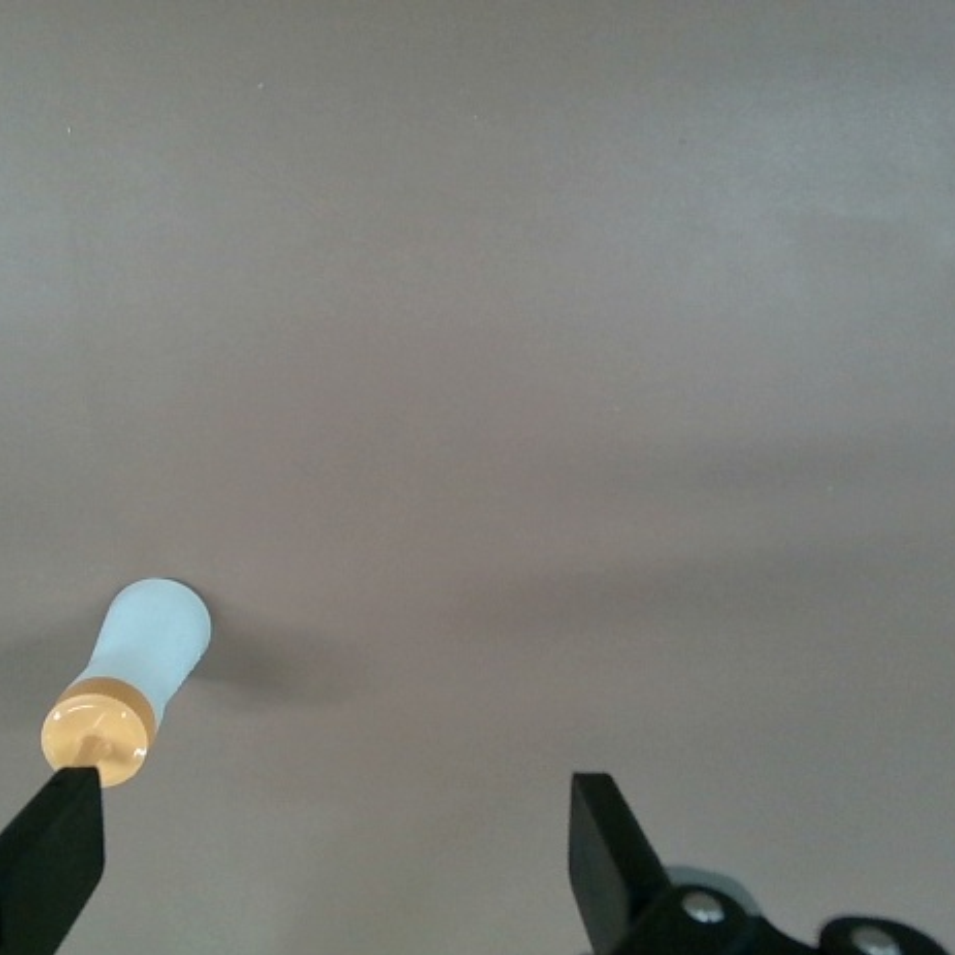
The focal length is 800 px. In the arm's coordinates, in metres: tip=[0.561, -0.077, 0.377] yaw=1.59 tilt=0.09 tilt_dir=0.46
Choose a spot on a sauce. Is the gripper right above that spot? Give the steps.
Sauce: at (133, 669)
Where the gripper would land: (350, 476)
Offset right in the picture ≈ -0.119 m
Offset up in the picture ≈ -0.083 m
Picture right, in the arm's axes = (cos(yaw), sin(yaw)) = (cos(1.59), sin(1.59)) = (-0.019, 1.000)
Picture up, in the arm's axes = (-sin(yaw), cos(yaw)) = (-1.000, -0.019)
Move = offset right * picture right + offset up * picture up = -0.119 * (-0.019, 1.000) + (-0.083) * (-1.000, -0.019) = (0.085, -0.117) m
New position = tip + move = (0.561, -0.077) + (0.085, -0.117) = (0.646, -0.194) m
Length of the move = sqrt(0.085^2 + (-0.117)^2) = 0.145 m
Lined up (within 0.02 m)? 0.145 >= 0.02, so no
